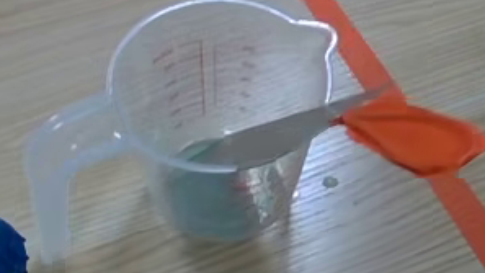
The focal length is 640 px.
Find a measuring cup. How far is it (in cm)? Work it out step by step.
Pixel: (214, 66)
Opposite edges: (169, 7), (196, 236)
Apparent size = √((196 − 169)² + (236 − 7)²) = 231 px
Actual size ≈ 10.9 cm
Depth = focal length × actual size / apparent size = 640 × 10.9 / 231 = 30.2 cm
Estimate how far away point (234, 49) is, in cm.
30.1
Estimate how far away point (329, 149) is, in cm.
35.4
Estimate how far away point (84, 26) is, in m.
0.396
